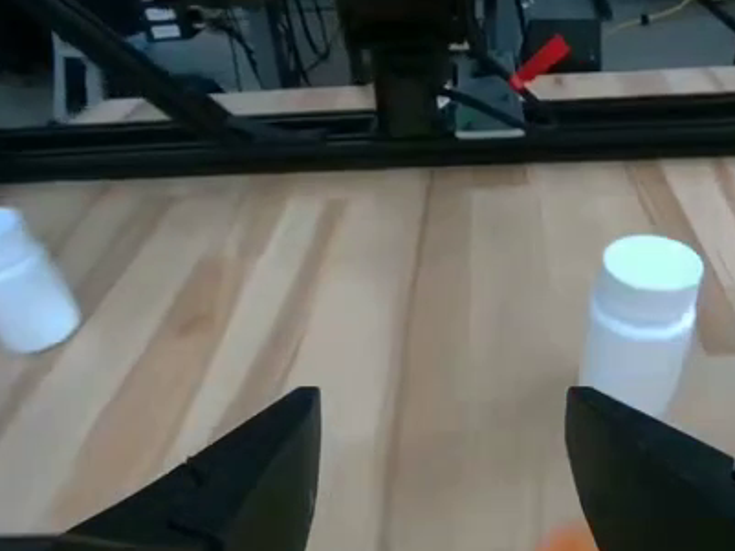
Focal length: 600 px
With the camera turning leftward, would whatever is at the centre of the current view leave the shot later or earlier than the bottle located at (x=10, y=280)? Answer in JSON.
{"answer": "earlier"}
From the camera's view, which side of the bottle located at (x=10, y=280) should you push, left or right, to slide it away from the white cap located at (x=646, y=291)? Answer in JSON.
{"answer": "right"}
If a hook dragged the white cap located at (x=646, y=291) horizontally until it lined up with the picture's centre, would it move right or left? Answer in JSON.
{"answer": "left"}
